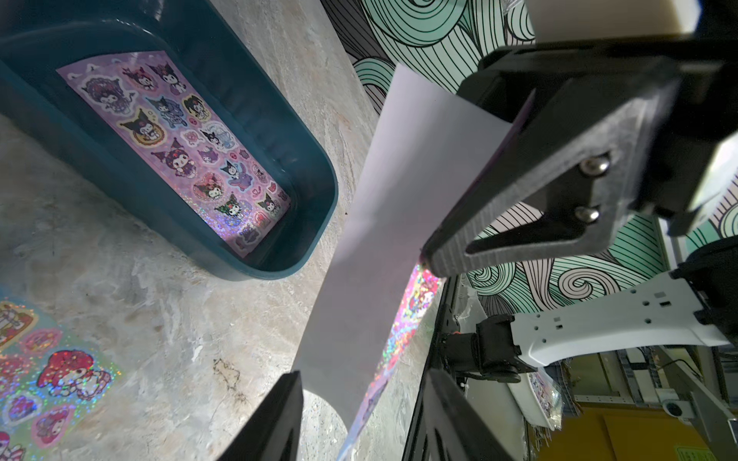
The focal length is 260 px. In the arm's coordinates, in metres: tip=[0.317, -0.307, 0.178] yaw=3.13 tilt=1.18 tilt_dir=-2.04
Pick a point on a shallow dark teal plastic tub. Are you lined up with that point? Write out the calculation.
Shallow dark teal plastic tub: pixel (96, 21)
Going straight down, the gripper lands at: (197, 385)
Offset right in the image ≈ -0.149 m
Offset up in the image ≈ 0.237 m
Image right, in the arm's axes = (cos(yaw), sin(yaw)) = (cos(3.13), sin(3.13)) = (-1.000, 0.012)
Image up, in the arm's axes = (-sin(yaw), cos(yaw)) = (-0.012, -1.000)
Move = offset right × image right + offset up × image up = -0.149 × (-1.000, 0.012) + 0.237 × (-0.012, -1.000) = (0.146, -0.239) m
Goal = tip + move = (0.317, -0.307) + (0.146, -0.239) = (0.463, -0.546) m
Distance to move = √(0.146² + (-0.239)²) = 0.280 m
Lined up (within 0.02 m)? 0.280 ≥ 0.02, so no
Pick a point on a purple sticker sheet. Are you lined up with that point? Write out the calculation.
Purple sticker sheet: pixel (137, 90)
Going straight down, the gripper lands at: (197, 385)
Offset right in the image ≈ -0.110 m
Offset up in the image ≈ 0.205 m
Image right, in the arm's axes = (cos(yaw), sin(yaw)) = (cos(3.13), sin(3.13)) = (-1.000, 0.012)
Image up, in the arm's axes = (-sin(yaw), cos(yaw)) = (-0.012, -1.000)
Move = offset right × image right + offset up × image up = -0.110 × (-1.000, 0.012) + 0.205 × (-0.012, -1.000) = (0.108, -0.206) m
Goal = tip + move = (0.317, -0.307) + (0.108, -0.206) = (0.425, -0.513) m
Distance to move = √(0.108² + (-0.206)²) = 0.233 m
Lined up (within 0.02 m)? 0.233 ≥ 0.02, so no
